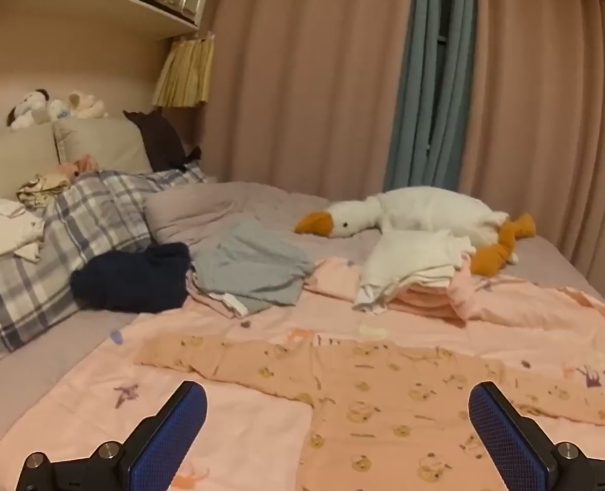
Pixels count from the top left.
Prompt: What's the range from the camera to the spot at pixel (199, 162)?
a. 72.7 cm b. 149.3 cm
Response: b.

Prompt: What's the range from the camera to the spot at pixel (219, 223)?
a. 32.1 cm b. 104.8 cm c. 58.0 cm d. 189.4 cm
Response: b.

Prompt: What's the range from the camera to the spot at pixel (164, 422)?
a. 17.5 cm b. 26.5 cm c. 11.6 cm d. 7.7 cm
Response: d.

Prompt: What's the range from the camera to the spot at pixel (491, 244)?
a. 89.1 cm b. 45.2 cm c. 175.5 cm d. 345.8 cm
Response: a.

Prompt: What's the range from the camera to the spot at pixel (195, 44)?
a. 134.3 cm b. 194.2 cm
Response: a.

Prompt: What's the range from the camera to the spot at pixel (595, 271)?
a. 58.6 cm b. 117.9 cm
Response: b.

